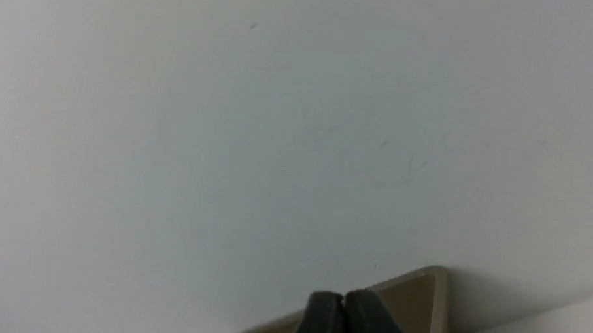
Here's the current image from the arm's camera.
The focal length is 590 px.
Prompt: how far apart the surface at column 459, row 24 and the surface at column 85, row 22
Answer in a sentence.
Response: The surface at column 85, row 22 lies at a distance from the surface at column 459, row 24 of about 321 mm.

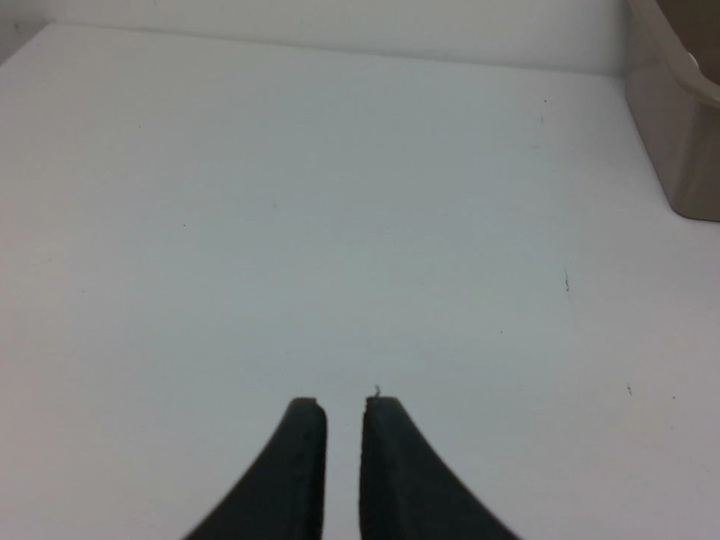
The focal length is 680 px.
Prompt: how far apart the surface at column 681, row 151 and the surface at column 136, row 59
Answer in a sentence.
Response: The surface at column 136, row 59 lies at a distance from the surface at column 681, row 151 of about 387 mm.

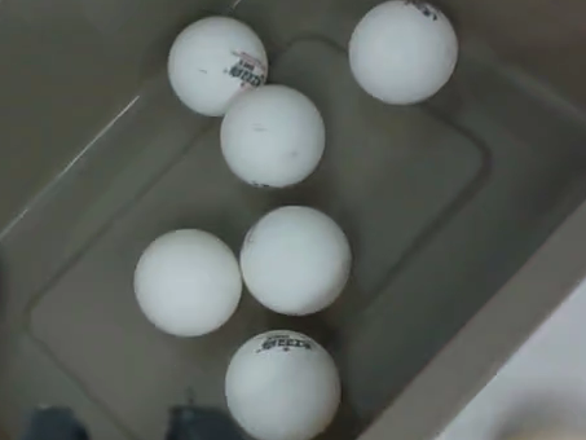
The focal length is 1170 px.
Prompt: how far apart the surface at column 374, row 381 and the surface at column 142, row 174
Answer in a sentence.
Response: The surface at column 142, row 174 lies at a distance from the surface at column 374, row 381 of about 126 mm.

